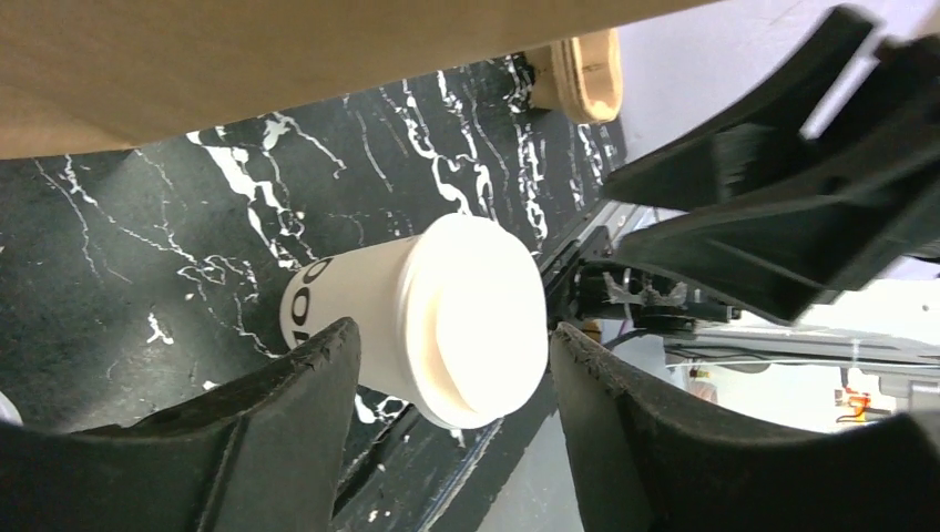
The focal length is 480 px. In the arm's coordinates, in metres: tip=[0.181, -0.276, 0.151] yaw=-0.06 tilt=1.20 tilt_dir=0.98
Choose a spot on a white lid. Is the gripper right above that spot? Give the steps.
White lid: at (474, 335)
Spot straight below the gripper: (233, 316)
Error right in the image ~ 0.034 m
Error up in the image ~ -0.006 m
Image right, in the arm's axes = (cos(yaw), sin(yaw)) = (cos(-0.06), sin(-0.06)) = (0.998, -0.060)
Image up, in the arm's axes = (-sin(yaw), cos(yaw)) = (0.060, 0.998)
Move = error right * image right + error up * image up = 0.034 * (0.998, -0.060) + (-0.006) * (0.060, 0.998) = (0.034, -0.008) m
Goal = tip + move = (0.181, -0.276) + (0.034, -0.008) = (0.215, -0.284) m
Distance to move = sqrt(0.034**2 + (-0.008)**2) = 0.035 m
Lined up (within 0.02 m)? 0.035 >= 0.02, so no
